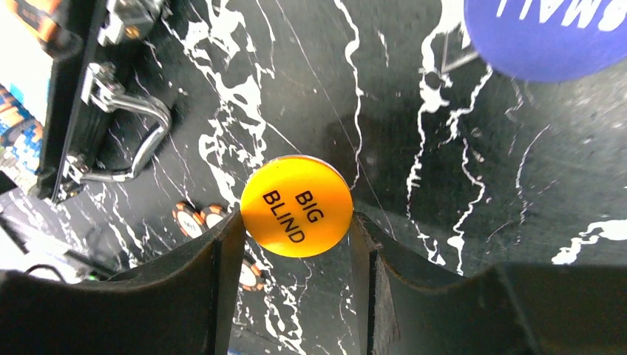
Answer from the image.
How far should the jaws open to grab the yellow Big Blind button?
Approximately 4.7 centimetres.

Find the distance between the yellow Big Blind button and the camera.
The depth is 13.4 centimetres.

